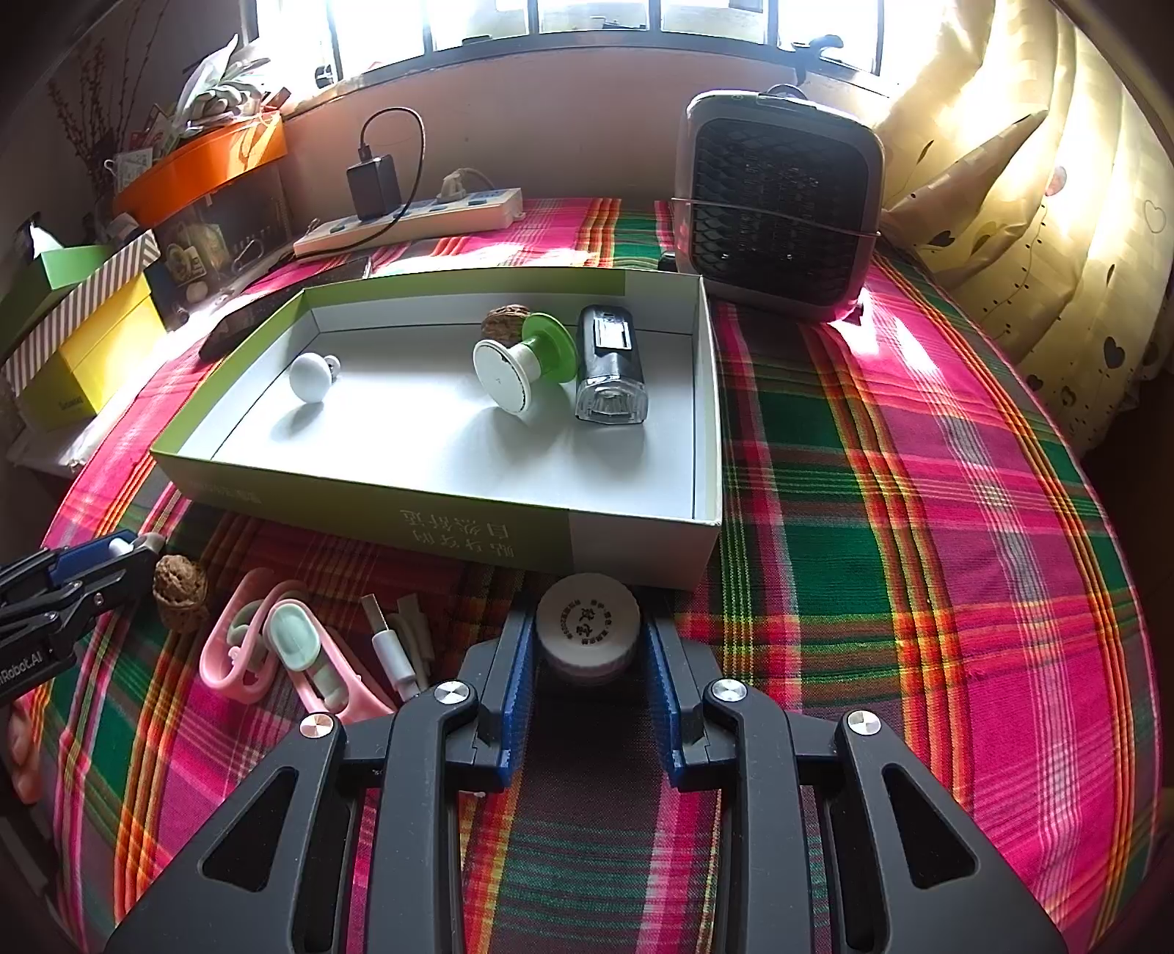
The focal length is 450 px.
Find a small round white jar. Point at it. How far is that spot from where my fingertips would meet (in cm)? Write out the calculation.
Where the fingertips would meet: at (587, 616), depth: about 12.9 cm
Small round white jar: at (588, 624), depth: about 10.9 cm
Ahead = object depth - fingertip depth = 10.9 - 12.9 = -2.0 cm
Right of the fingertips: about 0.0 cm
Down from the fingertips: about -0.3 cm
Distance = sqrt(ahead^2 + right^2 + down^2) = sqrt((-2.0)^2 + 0.0^2 + (-0.3)^2) = 2.0 cm
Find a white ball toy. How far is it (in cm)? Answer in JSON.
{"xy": [310, 376], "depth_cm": 18.8}
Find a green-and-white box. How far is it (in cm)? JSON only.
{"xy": [514, 525], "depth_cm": 11.9}
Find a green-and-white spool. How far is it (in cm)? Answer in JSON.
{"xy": [525, 365], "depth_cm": 16.6}
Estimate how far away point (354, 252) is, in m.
0.377
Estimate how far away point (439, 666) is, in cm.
12.0
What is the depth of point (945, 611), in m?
0.119
